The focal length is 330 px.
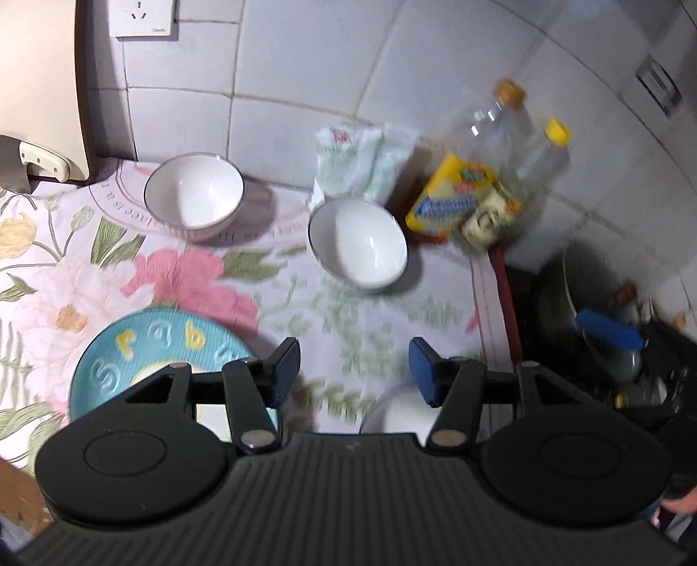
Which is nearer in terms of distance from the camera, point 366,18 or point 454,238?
point 366,18

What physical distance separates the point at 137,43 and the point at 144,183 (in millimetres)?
199

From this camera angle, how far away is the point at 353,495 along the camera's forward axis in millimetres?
45

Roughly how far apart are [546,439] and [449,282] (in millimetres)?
415

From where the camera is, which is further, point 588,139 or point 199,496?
point 588,139

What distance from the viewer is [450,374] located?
0.353ft

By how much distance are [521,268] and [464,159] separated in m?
0.367

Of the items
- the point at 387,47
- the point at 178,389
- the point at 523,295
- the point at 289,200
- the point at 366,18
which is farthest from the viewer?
the point at 523,295

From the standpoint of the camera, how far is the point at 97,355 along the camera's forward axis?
22.7cm

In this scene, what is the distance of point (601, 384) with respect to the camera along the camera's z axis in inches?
13.56

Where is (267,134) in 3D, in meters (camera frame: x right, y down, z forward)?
(-0.108, -0.173, 0.386)

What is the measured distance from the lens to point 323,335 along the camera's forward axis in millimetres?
358

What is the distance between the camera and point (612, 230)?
1.669 ft

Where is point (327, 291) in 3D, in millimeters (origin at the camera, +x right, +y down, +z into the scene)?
(-28, 28, 388)

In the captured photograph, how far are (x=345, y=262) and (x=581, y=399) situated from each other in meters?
0.359

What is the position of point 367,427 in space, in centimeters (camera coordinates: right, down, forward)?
(1.7, 16.7, 31.3)

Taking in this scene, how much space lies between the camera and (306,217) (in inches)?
17.11

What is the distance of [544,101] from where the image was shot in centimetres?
31.6

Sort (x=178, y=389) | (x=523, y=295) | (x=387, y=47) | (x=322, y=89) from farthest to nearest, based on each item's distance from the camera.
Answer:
(x=523, y=295), (x=322, y=89), (x=387, y=47), (x=178, y=389)

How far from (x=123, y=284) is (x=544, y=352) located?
573 millimetres

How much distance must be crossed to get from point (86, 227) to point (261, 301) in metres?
0.264

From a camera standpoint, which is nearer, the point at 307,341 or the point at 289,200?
the point at 307,341

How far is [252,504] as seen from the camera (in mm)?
41
